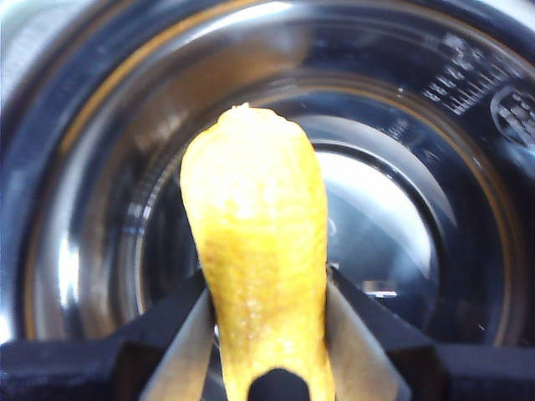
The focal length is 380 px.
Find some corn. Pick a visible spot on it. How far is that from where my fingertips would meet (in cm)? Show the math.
Where the fingertips would meet: at (277, 289), depth ≈ 12.3 cm
Corn: at (255, 276), depth ≈ 9.8 cm
Forward = object depth - fingertip depth = 9.8 - 12.3 = -2.5 cm
Right of the fingertips ≈ -0.6 cm
Down from the fingertips ≈ -0.9 cm
Straight-line distance = sqrt(forward^2 + right^2 + down^2) = sqrt((-2.5)^2 + (-0.6)^2 + (-0.9)^2) = 2.7 cm
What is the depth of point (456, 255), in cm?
20.0
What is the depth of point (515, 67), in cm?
13.6
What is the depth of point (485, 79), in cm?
14.7
